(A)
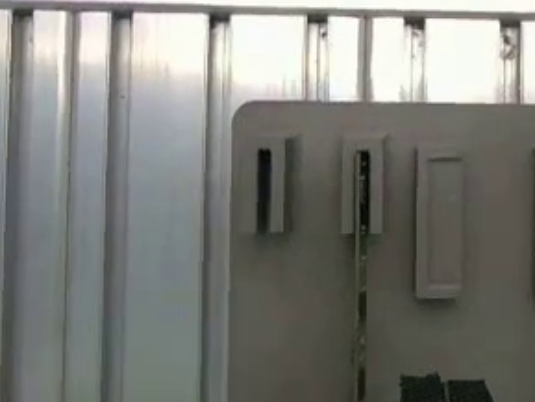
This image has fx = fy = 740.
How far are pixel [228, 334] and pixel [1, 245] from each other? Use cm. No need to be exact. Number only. 10
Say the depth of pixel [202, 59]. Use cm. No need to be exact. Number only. 30
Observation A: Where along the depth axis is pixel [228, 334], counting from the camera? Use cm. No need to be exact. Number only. 30
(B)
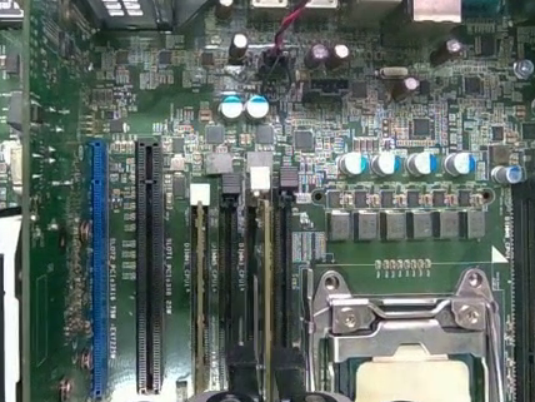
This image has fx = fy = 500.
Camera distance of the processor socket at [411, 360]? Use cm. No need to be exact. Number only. 19
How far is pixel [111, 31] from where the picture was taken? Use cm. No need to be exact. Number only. 18
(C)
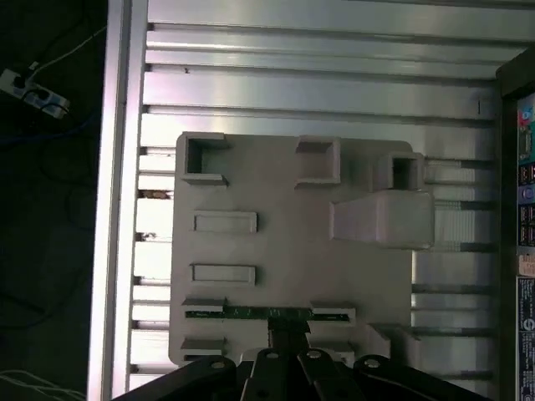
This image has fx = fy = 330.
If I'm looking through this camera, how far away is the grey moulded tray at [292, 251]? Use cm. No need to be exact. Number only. 30
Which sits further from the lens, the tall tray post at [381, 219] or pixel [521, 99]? pixel [521, 99]
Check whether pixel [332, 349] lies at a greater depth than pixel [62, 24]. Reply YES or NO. NO
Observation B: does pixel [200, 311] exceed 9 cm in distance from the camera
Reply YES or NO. YES
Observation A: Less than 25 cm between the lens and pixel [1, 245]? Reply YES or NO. NO
